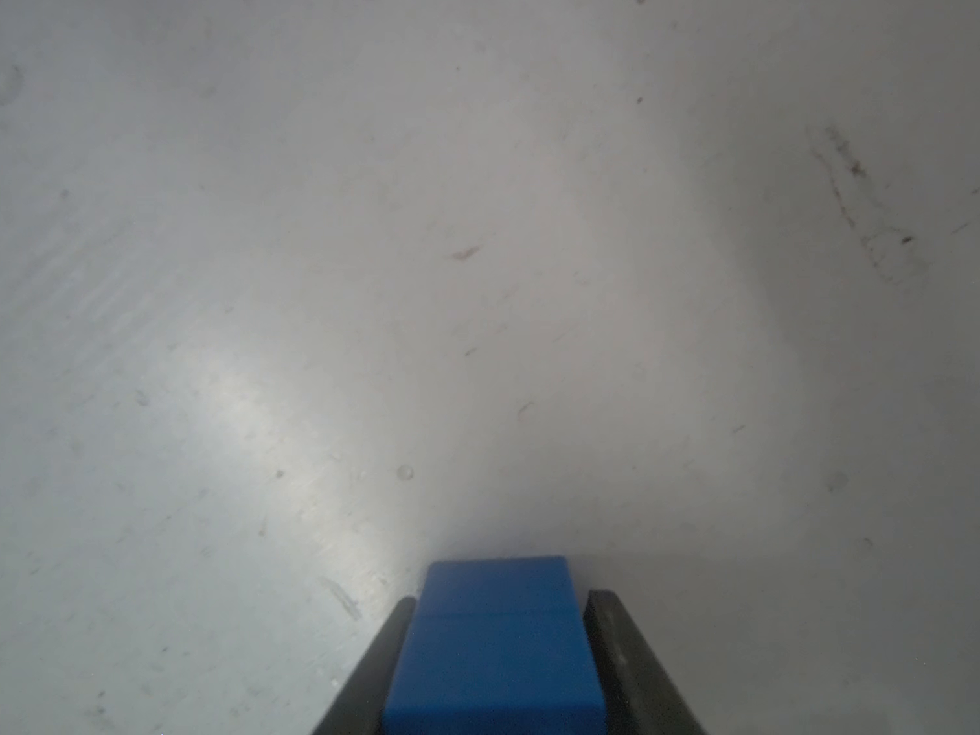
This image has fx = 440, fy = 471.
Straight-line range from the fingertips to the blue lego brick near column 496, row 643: 0.8in.
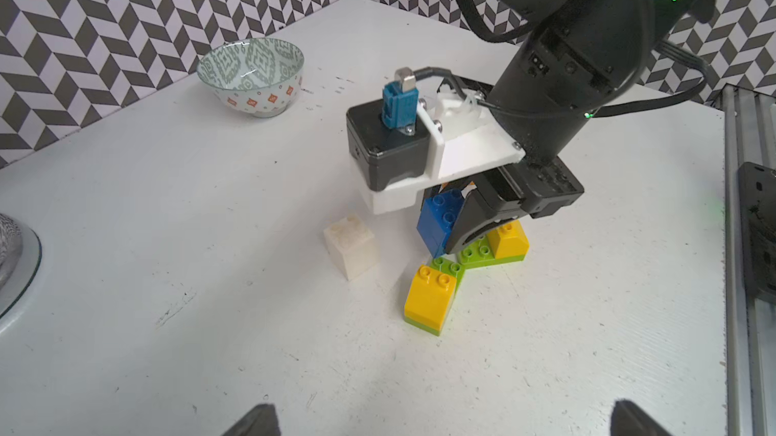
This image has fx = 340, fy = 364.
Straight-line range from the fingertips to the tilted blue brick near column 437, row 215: 7.0in.
